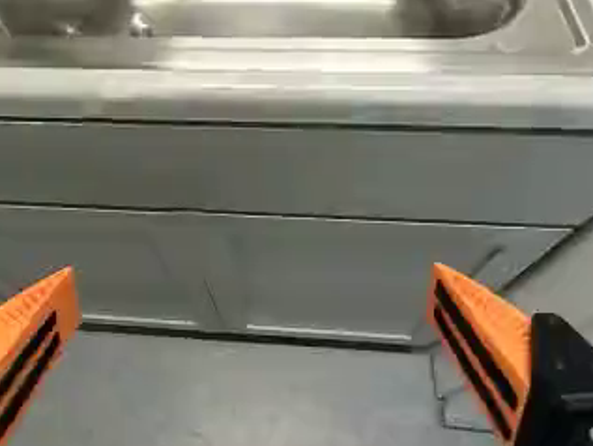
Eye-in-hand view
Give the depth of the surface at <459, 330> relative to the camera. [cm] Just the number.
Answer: 16.5
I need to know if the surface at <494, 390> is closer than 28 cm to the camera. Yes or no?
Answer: Yes.
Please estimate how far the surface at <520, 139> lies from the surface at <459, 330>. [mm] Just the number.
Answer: 286
